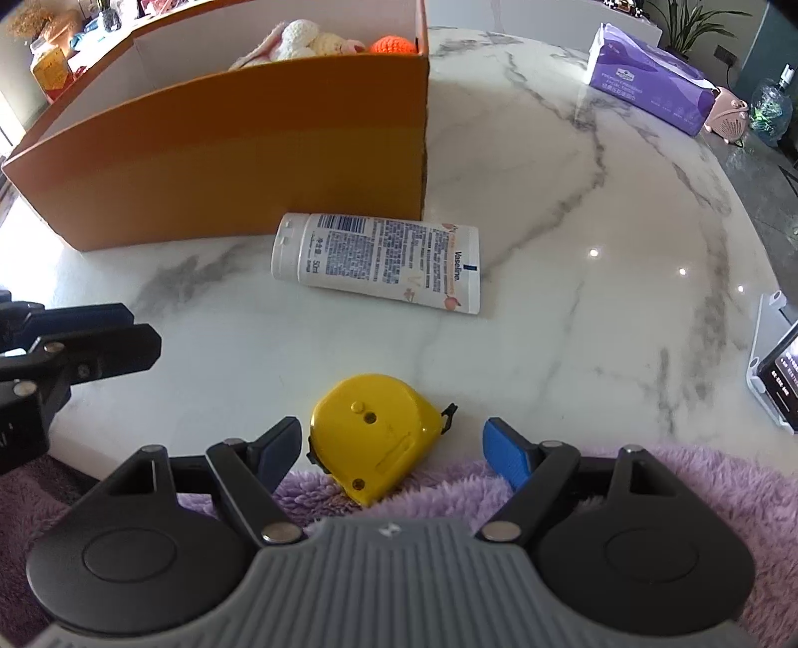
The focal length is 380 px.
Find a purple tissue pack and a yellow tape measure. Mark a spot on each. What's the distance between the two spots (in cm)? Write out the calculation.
Purple tissue pack: pixel (624, 66), depth ≈ 26.8 cm
Yellow tape measure: pixel (372, 426), depth ≈ 15.1 cm
Gap in the image plane ≈ 42.4 cm
Depth gap = 26.8 − 15.1 = 11.7 cm
Straight-line distance = √(gap in the image plane² + depth gap²) = √(42.4² + 11.7²) = 44.0 cm
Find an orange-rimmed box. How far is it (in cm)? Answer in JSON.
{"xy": [162, 145], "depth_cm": 14.8}
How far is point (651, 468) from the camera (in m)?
0.072
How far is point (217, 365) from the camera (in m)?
0.190
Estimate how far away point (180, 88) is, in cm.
11.9
